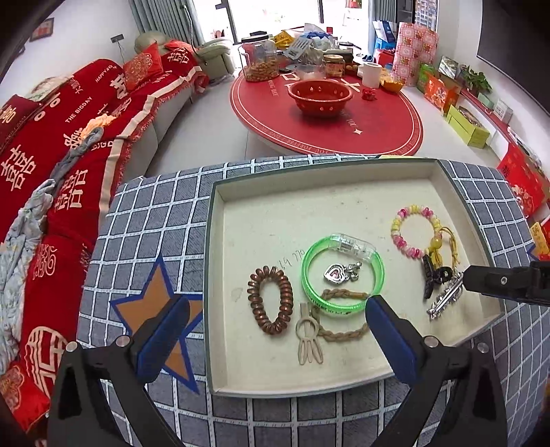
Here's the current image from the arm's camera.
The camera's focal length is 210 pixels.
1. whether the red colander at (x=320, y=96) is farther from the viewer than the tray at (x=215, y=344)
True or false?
True.
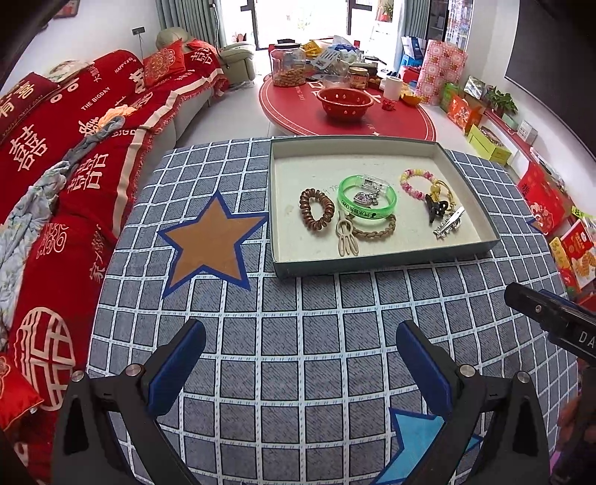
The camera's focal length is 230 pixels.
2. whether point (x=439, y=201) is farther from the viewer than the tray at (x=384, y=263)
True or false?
True.
